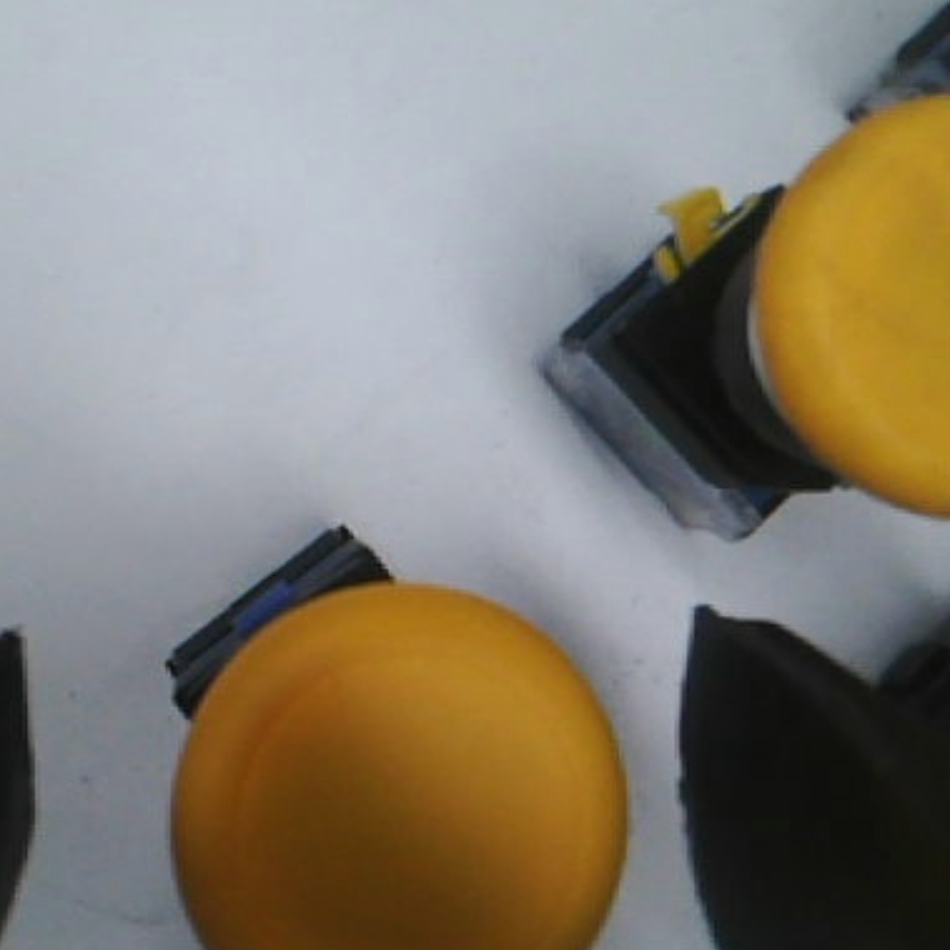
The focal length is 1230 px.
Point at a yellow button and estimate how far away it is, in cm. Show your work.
Position in the image: (402, 820)
Edges: (207, 945), (569, 660)
Apparent size = sqrt((569 - 207)^2 + (945 - 660)^2) = 461 px
Actual size: about 3.8 cm
Depth = focal length * actual size / apparent size = 1230 * 3.8 / 461 = 10.1 cm
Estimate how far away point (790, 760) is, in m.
0.101
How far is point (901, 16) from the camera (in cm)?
19.1
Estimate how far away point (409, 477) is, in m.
0.178
